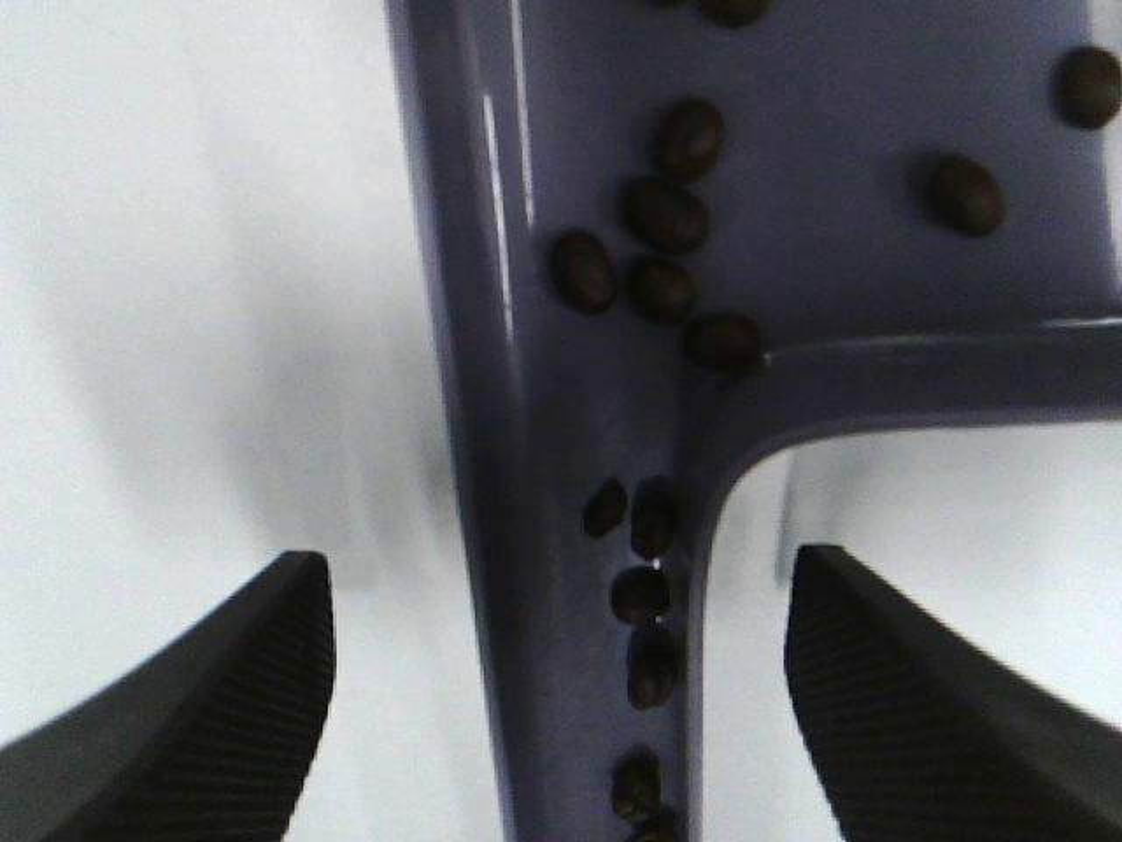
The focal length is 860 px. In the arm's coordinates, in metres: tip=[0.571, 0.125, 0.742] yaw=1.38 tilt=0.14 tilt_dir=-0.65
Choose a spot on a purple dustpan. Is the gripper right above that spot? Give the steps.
Purple dustpan: at (824, 193)
Going straight down, the gripper lands at: (564, 511)
Gap right in the image ≈ 0.033 m
Gap up in the image ≈ 0.053 m
Image right, in the arm's axes = (cos(yaw), sin(yaw)) = (cos(1.38), sin(1.38)) = (0.190, 0.982)
Image up, in the arm's axes = (-sin(yaw), cos(yaw)) = (-0.982, 0.190)
Move = gap right × image right + gap up × image up = 0.033 × (0.190, 0.982) + 0.053 × (-0.982, 0.190) = (-0.046, 0.042) m
Target = tip + move = (0.571, 0.125) + (-0.046, 0.042) = (0.525, 0.167) m
Distance to move = √((-0.046)² + 0.042²) = 0.062 m
Lined up (within 0.02 m)? 0.062 ≥ 0.02, so no
